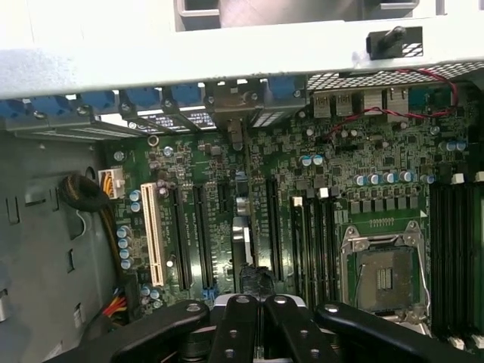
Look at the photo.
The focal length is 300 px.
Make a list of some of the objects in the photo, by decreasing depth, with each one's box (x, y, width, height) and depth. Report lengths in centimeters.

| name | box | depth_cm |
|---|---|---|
| black memory slot | [170, 188, 22, 102] | 25.7 |
| cylindrical capacitor | [150, 287, 12, 12] | 25.5 |
| cylindrical capacitor | [368, 174, 12, 11] | 25.2 |
| black memory slot | [193, 185, 21, 104] | 25.2 |
| cylindrical capacitor | [420, 175, 16, 10] | 25.1 |
| cylindrical capacitor | [120, 258, 14, 12] | 25.1 |
| cylindrical capacitor | [353, 175, 13, 11] | 25.1 |
| black memory slot | [265, 178, 19, 103] | 25.0 |
| cylindrical capacitor | [399, 171, 14, 11] | 25.0 |
| cylindrical capacitor | [383, 172, 13, 12] | 25.0 |
| cylindrical capacitor | [119, 247, 13, 12] | 25.0 |
| cylindrical capacitor | [439, 141, 18, 11] | 25.0 |
| cylindrical capacitor | [456, 141, 11, 11] | 25.0 |
| cylindrical capacitor | [117, 237, 14, 12] | 24.9 |
| cylindrical capacitor | [116, 225, 15, 13] | 24.9 |
| cylindrical capacitor | [299, 155, 13, 12] | 24.7 |
| cylindrical capacitor | [312, 154, 12, 12] | 24.7 |
| cylindrical capacitor | [129, 190, 12, 12] | 24.6 |
| white PCI slot | [141, 183, 25, 103] | 24.1 |
| red wire | [325, 70, 133, 68] | 21.6 |

